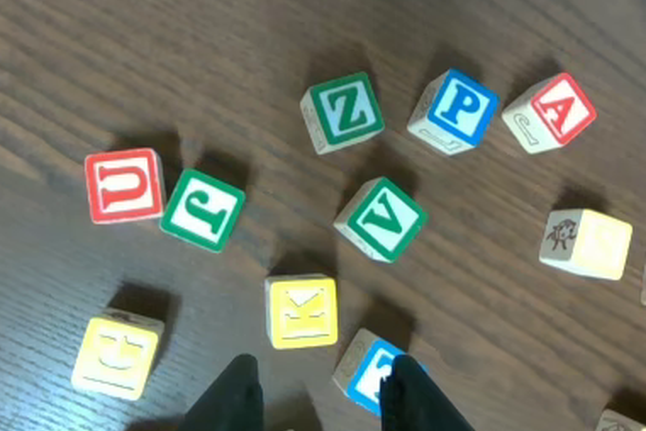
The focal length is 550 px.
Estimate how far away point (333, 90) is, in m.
0.26
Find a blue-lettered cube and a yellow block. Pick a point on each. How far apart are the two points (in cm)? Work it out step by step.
Blue-lettered cube: at (458, 104), depth ≈ 27.2 cm
Yellow block: at (300, 296), depth ≈ 25.2 cm
Gap across the image ≈ 11.9 cm
Depth gap = 27.2 - 25.2 = 2.0 cm
Distance = sqrt(gap across the image^2 + depth gap^2) = sqrt(11.9^2 + 2.0^2) = 12.1 cm
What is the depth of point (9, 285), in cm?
25.9
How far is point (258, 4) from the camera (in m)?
0.29
